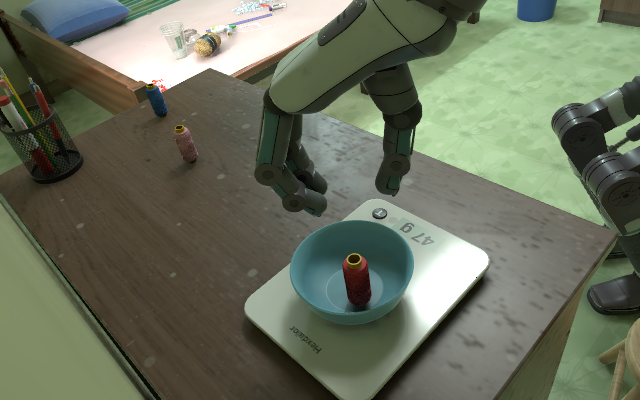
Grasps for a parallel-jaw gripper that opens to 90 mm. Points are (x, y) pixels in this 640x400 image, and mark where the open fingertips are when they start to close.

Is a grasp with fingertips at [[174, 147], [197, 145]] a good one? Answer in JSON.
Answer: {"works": true}

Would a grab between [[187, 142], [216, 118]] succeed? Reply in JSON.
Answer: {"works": false, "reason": "finger_hits_object"}

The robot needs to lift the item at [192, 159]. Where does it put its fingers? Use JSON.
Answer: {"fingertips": [[171, 150], [200, 140]]}

